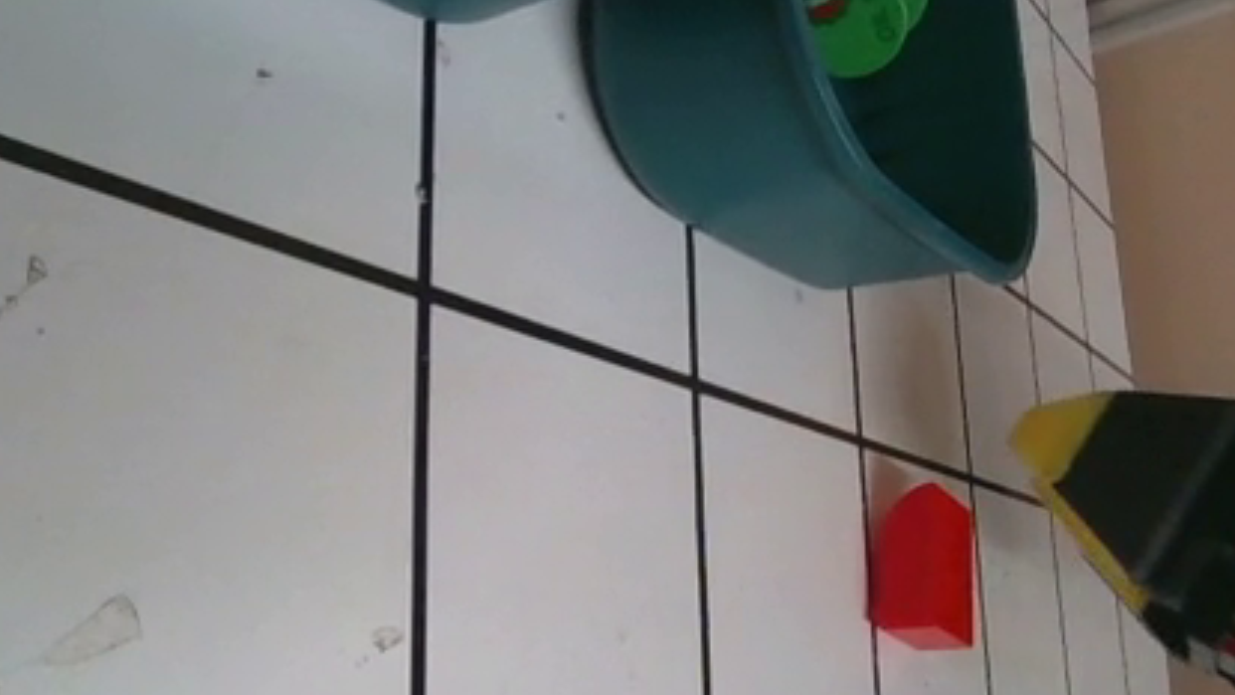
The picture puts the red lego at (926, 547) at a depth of 38 cm.
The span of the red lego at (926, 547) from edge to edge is 3 cm.
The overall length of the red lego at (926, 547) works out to 5 cm.
